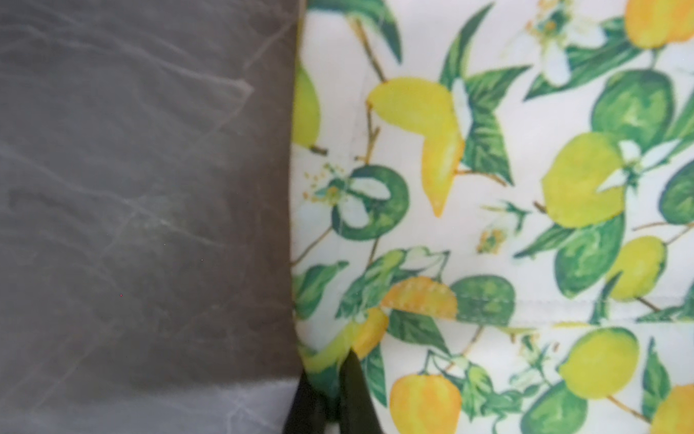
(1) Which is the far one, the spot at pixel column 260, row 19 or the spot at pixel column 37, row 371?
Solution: The spot at pixel column 37, row 371 is farther.
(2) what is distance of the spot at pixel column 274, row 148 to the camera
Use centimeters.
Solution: It's 7.9 cm away.
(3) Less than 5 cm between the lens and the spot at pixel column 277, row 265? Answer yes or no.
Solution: no
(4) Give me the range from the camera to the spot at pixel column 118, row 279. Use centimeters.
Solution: Roughly 8.4 cm from the viewpoint.
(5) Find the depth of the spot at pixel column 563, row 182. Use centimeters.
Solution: Maybe 8.0 cm.
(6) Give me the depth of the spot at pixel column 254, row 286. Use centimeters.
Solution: 9.1 cm from the camera.
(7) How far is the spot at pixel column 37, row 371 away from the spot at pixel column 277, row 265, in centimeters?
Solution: Looks like 6.6 cm.
